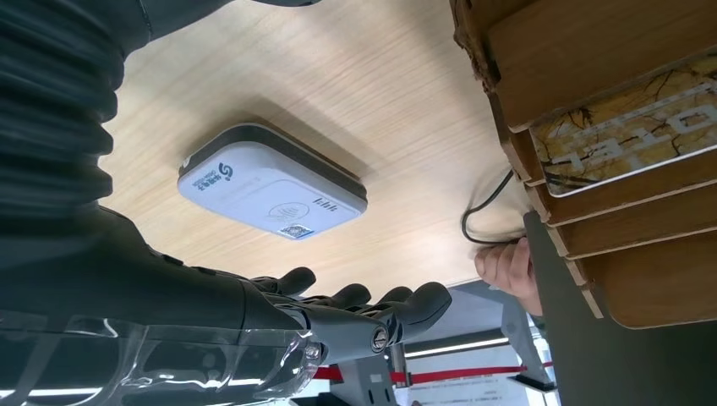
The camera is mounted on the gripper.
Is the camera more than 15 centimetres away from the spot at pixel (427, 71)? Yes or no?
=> Yes.
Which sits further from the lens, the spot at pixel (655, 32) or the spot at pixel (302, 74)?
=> It's the spot at pixel (302, 74).
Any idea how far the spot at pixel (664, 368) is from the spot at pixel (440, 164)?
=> That's roughly 18.2 centimetres.
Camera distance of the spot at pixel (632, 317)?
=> Approximately 16.7 centimetres.
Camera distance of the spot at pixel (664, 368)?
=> It's about 21.1 centimetres away.
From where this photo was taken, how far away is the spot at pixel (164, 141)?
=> Estimated at 22.7 centimetres.
